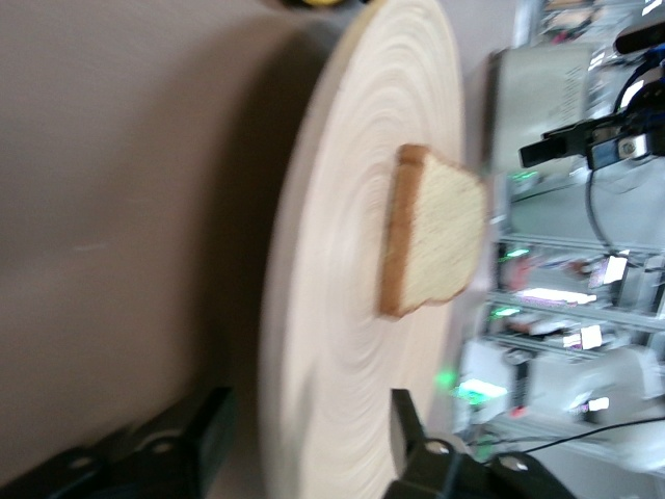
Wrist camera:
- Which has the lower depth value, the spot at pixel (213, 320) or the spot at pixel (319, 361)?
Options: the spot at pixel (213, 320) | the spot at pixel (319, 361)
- the spot at pixel (213, 320)
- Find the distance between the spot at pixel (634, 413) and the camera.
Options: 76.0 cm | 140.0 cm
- 76.0 cm
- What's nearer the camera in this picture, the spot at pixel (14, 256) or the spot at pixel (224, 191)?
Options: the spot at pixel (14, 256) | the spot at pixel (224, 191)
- the spot at pixel (14, 256)
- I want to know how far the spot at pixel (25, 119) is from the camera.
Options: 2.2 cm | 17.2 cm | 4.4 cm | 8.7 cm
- 8.7 cm
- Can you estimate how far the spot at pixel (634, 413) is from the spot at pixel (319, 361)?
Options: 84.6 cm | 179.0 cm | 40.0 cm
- 84.6 cm
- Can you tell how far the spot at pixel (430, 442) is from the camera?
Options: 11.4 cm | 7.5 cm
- 11.4 cm
